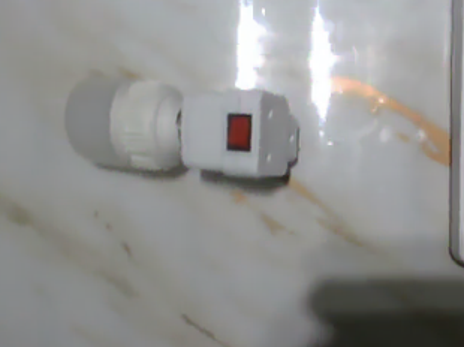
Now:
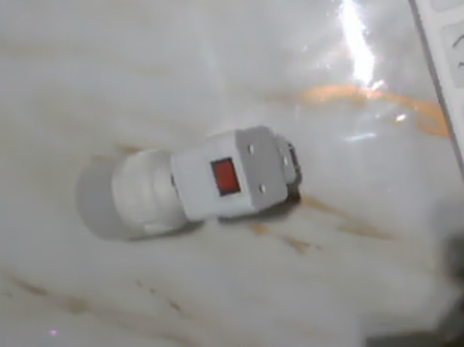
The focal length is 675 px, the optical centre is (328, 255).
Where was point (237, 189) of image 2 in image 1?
[247, 148]
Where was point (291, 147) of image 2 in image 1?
[297, 126]
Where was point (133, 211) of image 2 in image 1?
[125, 138]
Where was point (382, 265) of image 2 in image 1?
[347, 269]
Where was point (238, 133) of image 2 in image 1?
[264, 94]
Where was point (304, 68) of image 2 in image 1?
[331, 54]
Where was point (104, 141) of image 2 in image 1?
[107, 59]
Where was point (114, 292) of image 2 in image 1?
[67, 215]
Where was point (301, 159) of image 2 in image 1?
[302, 141]
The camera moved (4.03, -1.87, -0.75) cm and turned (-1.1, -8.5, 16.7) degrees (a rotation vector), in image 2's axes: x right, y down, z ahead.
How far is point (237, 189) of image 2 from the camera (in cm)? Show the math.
In image 1: (247, 148)
Lens distortion: small
Without the rotation = (247, 148) rotated by (1.1, 8.5, -16.7) degrees = (317, 149)
Parallax in x = 317 - 237 = 80 px
Pixels from centre = 317 - 328 = -11 px
Depth = (focal length · move right - pixels from centre · move ahead) / parallax = (675 · 4.03 - (-11) · (-0.75)) / 80 = (2720.25 - 8.25) / 80 = 2712 / 80 = 33.9 cm
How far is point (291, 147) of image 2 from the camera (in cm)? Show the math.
In image 1: (297, 126)
Lens distortion: small
Without the rotation = (297, 126) rotated by (1.1, 8.5, -16.7) degrees = (358, 113)
Parallax in x = 358 - 291 = 67 px
Pixels from centre = 358 - 328 = 30 px
Depth = (focal length · move right - pixels from centre · move ahead) / parallax = (675 · 4.03 - 30 · (-0.75)) / 67 = (2720.25 - (-22.5)) / 67 = 2742.75 / 67 = 40.9 cm
